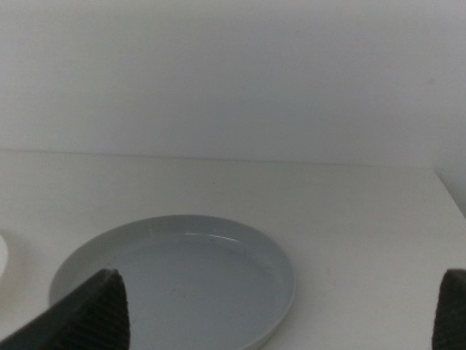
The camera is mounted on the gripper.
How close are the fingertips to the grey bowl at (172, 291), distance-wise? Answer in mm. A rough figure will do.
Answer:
299 mm.
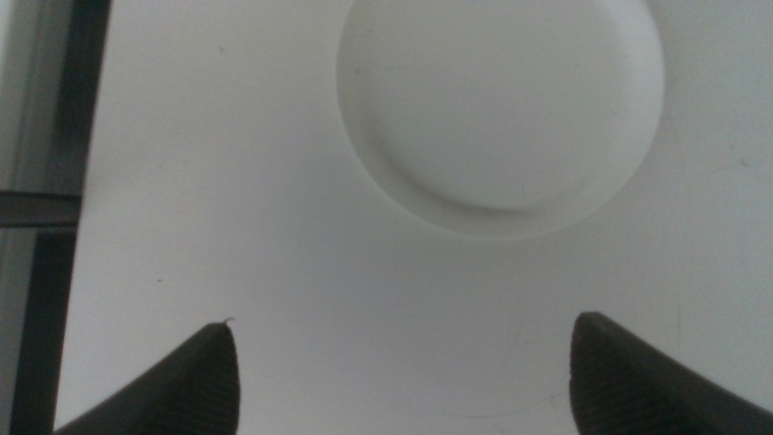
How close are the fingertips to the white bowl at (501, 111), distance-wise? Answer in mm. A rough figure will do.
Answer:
222 mm.
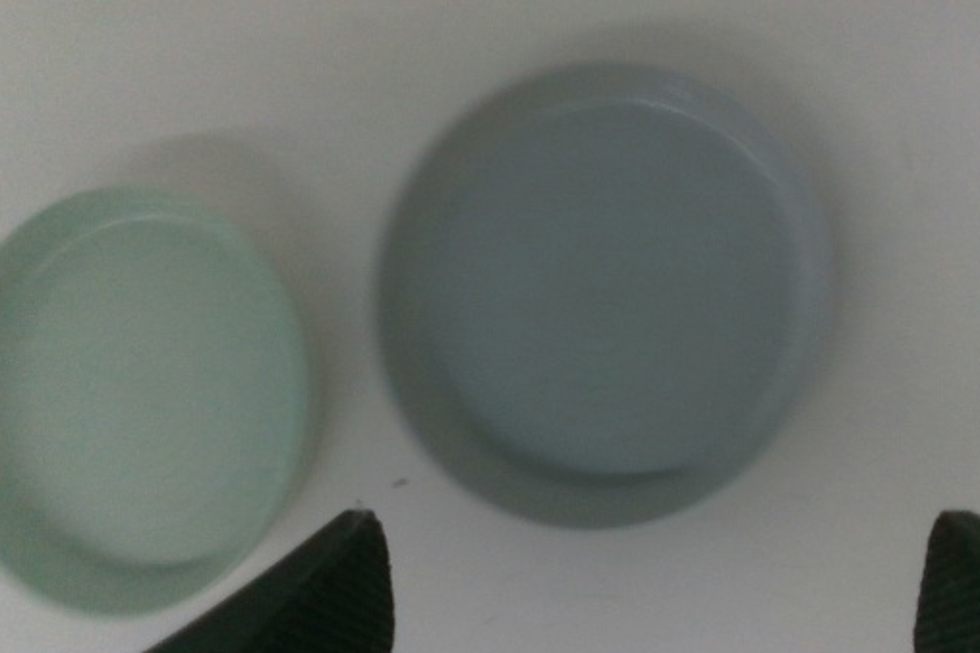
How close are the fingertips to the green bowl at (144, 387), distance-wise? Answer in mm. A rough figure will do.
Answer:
355 mm.
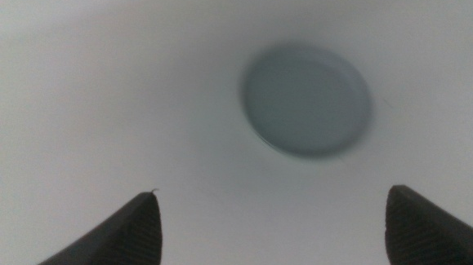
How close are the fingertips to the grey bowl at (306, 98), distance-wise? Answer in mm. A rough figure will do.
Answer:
419 mm.
